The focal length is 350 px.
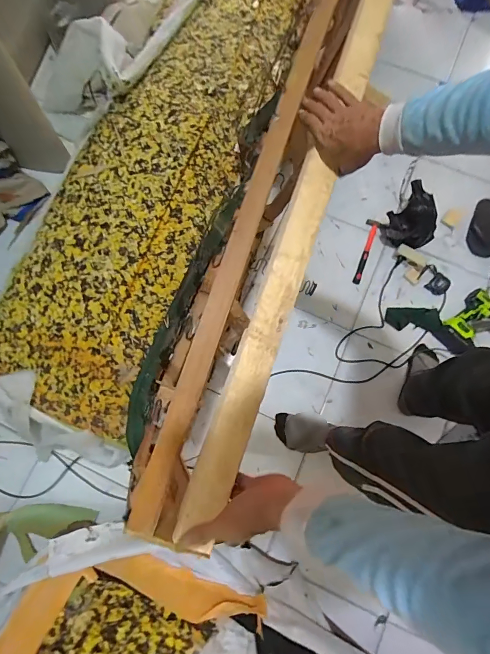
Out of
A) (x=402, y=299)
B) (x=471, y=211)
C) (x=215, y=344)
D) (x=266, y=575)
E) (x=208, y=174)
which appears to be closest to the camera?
(x=215, y=344)

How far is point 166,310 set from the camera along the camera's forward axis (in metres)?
1.088

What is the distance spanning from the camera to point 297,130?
66.2 cm

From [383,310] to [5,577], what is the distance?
1463 mm

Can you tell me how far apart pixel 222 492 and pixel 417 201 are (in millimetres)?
1216

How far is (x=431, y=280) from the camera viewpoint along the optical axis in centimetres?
131.5

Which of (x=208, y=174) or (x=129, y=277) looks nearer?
(x=129, y=277)

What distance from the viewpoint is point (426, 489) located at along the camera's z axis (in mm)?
597

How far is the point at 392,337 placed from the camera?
1.271 meters

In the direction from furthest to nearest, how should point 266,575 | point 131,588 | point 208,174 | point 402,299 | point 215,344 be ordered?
point 402,299
point 208,174
point 266,575
point 131,588
point 215,344

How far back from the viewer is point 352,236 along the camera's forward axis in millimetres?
1358

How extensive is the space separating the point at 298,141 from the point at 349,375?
79.7cm

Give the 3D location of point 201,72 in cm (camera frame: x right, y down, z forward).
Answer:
(-16.2, -93.0, 127.2)

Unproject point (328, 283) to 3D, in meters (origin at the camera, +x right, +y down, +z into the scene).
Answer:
(0.301, -0.158, 1.295)

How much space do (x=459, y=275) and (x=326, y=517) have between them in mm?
1232

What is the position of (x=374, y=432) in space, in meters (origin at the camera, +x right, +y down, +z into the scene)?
(0.275, 0.224, 0.771)

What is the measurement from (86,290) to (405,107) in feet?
3.006

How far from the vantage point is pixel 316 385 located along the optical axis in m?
1.220

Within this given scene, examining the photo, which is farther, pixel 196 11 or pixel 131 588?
pixel 196 11

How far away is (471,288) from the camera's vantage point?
1.298m

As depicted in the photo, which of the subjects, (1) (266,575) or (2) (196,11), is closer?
(1) (266,575)

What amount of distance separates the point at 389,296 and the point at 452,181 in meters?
0.541

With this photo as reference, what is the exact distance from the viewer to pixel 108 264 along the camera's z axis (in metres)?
1.065
